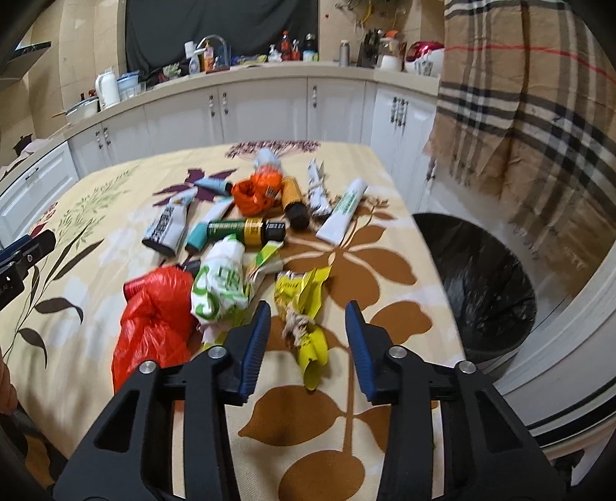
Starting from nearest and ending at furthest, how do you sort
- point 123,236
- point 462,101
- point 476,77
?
point 123,236 < point 476,77 < point 462,101

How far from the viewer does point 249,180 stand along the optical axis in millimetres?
238

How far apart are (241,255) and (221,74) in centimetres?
112.6

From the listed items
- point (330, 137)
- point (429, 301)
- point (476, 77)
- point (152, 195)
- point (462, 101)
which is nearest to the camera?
point (429, 301)

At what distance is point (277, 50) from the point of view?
1.214 metres

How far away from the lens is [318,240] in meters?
0.215

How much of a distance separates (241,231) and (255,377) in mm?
140

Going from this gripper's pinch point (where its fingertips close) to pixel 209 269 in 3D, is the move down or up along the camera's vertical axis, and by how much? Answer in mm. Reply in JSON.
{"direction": "up", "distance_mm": 24}

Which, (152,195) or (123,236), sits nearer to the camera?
(123,236)

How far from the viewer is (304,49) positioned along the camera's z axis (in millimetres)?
1237

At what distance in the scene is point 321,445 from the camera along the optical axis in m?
0.096

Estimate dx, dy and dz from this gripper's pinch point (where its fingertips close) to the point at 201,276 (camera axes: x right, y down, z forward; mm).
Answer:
(-69, -19, 10)

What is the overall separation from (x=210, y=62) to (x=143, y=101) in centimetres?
65.3

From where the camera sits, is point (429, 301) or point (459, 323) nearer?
point (429, 301)

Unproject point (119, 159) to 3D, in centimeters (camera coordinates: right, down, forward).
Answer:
(-114.8, -53.8, 101.4)

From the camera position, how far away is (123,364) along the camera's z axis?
0.284 ft

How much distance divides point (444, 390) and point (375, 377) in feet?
0.087

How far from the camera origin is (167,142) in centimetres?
103.5

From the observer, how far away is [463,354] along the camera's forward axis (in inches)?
5.11

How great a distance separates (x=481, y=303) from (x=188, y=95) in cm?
137.7

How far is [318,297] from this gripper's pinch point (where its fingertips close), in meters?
0.030

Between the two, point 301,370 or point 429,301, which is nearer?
point 301,370

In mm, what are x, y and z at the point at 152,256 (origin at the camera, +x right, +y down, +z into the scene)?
(-157, 7, 201)

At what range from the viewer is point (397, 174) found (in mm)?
947

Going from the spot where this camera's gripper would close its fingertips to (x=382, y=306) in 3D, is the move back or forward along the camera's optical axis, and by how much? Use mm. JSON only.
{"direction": "forward", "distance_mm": 34}

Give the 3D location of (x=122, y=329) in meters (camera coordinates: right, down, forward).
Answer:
(-0.110, 0.047, 0.102)

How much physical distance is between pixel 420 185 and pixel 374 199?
24.88 inches
